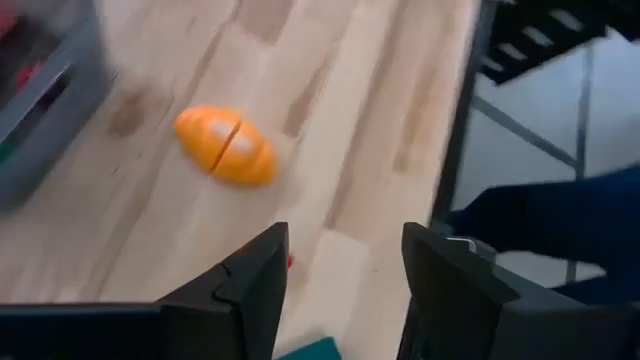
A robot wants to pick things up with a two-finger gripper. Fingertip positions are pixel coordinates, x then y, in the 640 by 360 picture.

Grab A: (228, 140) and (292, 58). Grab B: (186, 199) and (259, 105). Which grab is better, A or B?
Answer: B

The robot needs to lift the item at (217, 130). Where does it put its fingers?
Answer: [[201, 186], [252, 119]]

